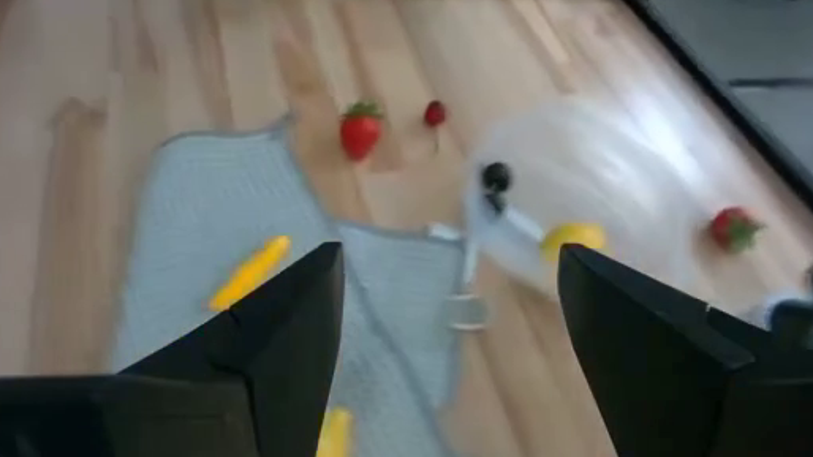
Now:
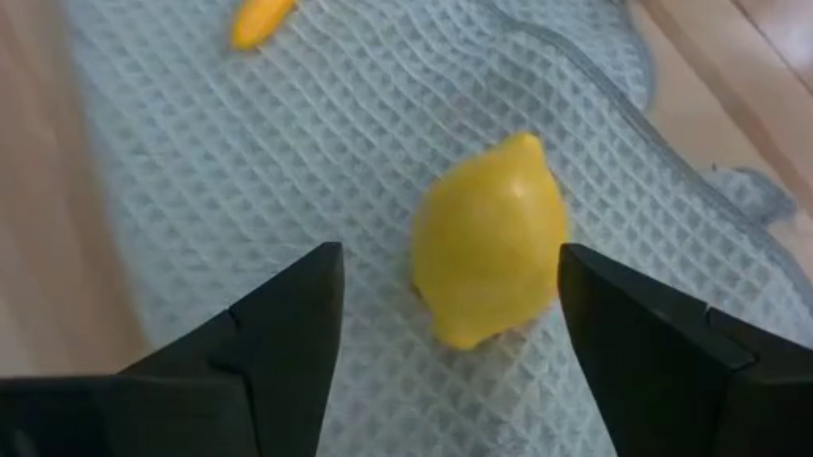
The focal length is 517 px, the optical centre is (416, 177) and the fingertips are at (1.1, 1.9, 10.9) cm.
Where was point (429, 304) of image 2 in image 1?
out of view
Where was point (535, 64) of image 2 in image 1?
[378, 363]
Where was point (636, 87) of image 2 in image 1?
[439, 392]
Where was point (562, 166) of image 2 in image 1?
[370, 433]
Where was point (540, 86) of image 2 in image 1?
[374, 378]
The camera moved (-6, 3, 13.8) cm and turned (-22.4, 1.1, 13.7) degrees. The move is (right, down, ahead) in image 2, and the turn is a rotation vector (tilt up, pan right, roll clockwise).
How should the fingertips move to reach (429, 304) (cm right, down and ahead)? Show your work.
In image 1: out of view, so can't triangulate
Depth ≈ 13.8 cm
Right of the camera = (x − centre x) × depth ÷ focal length = (429 − 416) × 13.8 ÷ 517 = 0.3 cm
Down from the camera = (y − centre y) × depth ÷ focal length = (304 − 177) × 13.8 ÷ 517 = 3.4 cm
Offset = (right, down, depth) − fingertips = (0.3, 3.4, 13.8) − (1.1, 1.9, 10.9) = (-0.8, 1.5, 2.9) cm
Between the fingers? no
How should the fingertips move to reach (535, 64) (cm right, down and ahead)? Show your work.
In image 1: (378, 363)
Lens distortion: small
With the camera's turn undone = (378, 363) rotated by (22.4, -1.1, -13.7) degrees = (390, 160)
Disparity in x = 390 − 535 = -145 px
Pixels from centre = 390 − 416 = -26 px
Depth = (focal length × move right − pixels from centre × move ahead) ÷ disparity = (517 × (-6) − (-26) × 13.8) ÷ (-145) = (-3102 − (-358.8)) ÷ (-145) = -2743.2 ÷ (-145) = 18.9 cm
Right of the camera = (x − centre x) × depth ÷ focal length = (535 − 416) × 18.9 ÷ 517 = 4.4 cm
Down from the camera = (y − centre y) × depth ÷ focal length = (64 − 177) × 18.9 ÷ 517 = -4.1 cm
Offset = (right, down, depth) − fingertips = (4.4, -4.1, 18.9) − (1.1, 1.9, 10.9) = (3.3, -6.0, 8.0) cm
Between the fingers? no
